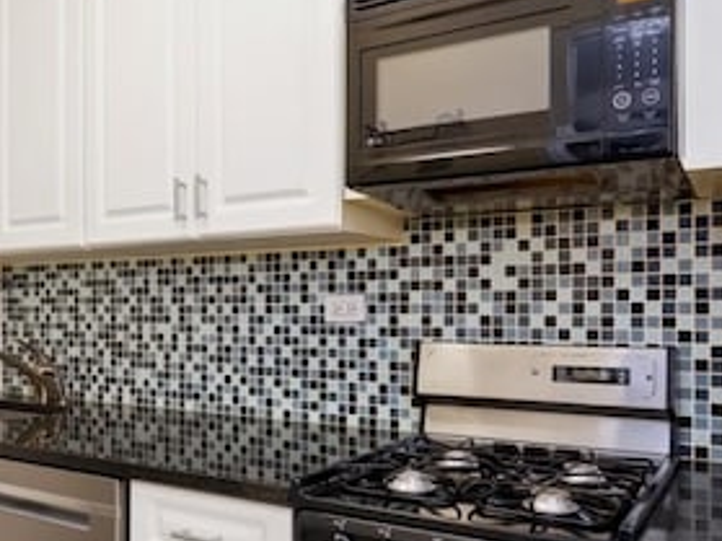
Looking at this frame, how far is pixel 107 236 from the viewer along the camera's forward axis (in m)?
2.05

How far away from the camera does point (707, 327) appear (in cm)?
172

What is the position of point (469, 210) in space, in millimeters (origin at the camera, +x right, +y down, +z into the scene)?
(244, -137, 1929)

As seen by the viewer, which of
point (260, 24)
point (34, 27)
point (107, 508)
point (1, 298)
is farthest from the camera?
point (1, 298)

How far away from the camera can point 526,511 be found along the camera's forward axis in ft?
4.05

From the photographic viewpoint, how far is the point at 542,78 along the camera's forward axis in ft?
4.81

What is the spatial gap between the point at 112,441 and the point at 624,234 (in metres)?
1.22

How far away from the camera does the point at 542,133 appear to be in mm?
1463

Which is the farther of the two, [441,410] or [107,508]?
[441,410]

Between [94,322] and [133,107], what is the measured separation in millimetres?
807

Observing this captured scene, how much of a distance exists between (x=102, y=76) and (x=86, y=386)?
1.02 meters

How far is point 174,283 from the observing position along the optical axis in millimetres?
2333

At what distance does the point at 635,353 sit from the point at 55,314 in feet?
5.92

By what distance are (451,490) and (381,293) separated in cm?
74

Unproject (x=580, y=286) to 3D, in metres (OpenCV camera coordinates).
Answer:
(0.47, 0.04, 1.82)

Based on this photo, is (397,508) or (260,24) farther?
(260,24)

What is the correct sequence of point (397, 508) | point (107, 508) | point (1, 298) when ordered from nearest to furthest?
point (397, 508) → point (107, 508) → point (1, 298)

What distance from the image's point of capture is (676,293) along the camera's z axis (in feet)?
5.72

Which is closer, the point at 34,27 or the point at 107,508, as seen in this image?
the point at 107,508

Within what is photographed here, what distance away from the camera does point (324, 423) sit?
2065 mm

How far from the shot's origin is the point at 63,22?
7.03 ft

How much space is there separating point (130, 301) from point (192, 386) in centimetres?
36

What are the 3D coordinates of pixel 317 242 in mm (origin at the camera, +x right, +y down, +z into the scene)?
(-119, -69, 1991)
